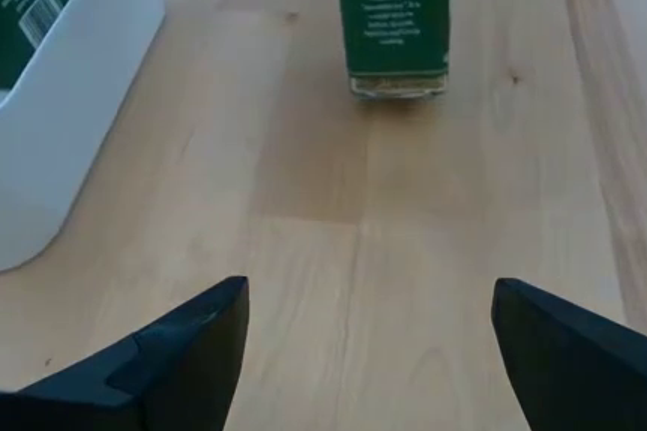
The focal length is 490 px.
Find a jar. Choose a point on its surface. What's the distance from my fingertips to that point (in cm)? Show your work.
Where the fingertips would meet: pixel (358, 300), depth ≈ 11.0 cm
Jar: pixel (392, 15), depth ≈ 18.2 cm
Ahead = object depth - fingertip depth = 18.2 - 11.0 = 7.2 cm
Right of the fingertips ≈ 1.9 cm
Down from the fingertips ≈ -9.4 cm
Straight-line distance = sqrt(ahead^2 + right^2 + down^2) = sqrt(7.2^2 + 1.9^2 + (-9.4)^2) = 12.0 cm
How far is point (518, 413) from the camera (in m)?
0.08
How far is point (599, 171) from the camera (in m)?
0.20
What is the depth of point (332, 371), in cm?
16.3
